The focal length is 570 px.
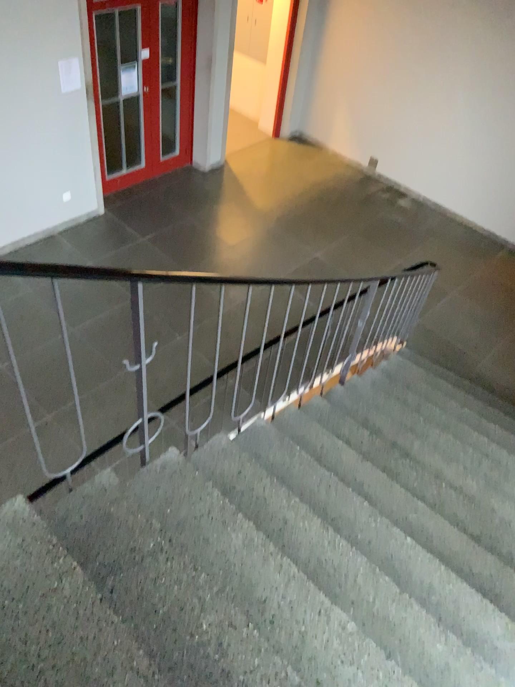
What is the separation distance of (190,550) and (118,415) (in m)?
2.73

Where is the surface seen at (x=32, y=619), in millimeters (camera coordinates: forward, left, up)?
(1472, 580, -733)

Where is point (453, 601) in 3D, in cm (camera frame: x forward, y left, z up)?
(224, -77, -104)

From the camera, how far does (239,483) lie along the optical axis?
2350mm

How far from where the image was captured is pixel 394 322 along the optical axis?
417 cm

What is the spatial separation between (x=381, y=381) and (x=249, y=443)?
5.54 ft

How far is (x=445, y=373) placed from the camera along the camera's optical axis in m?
4.92

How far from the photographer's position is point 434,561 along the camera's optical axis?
2.44 meters

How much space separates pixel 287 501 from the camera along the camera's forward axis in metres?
2.39

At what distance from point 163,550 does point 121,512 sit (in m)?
0.19

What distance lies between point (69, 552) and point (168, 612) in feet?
1.12

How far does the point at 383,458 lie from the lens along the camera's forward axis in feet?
10.1

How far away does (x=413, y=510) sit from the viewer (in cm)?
274

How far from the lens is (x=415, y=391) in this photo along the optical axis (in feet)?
13.8

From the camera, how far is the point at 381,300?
12.5ft

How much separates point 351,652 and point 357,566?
420 mm

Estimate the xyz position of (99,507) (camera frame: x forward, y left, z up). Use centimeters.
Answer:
(188, 52, -56)

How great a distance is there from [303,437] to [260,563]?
39.5 inches
